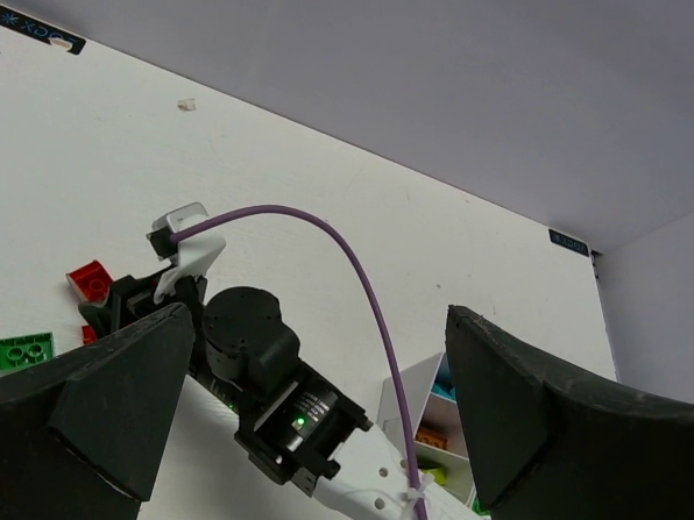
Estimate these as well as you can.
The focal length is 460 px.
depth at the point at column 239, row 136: 26.8 in
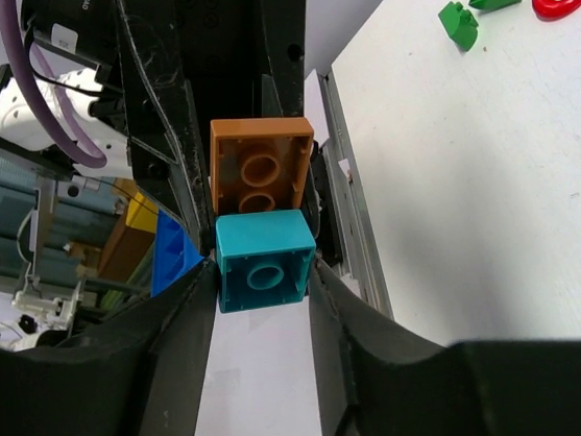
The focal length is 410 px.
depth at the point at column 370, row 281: 19.2 in
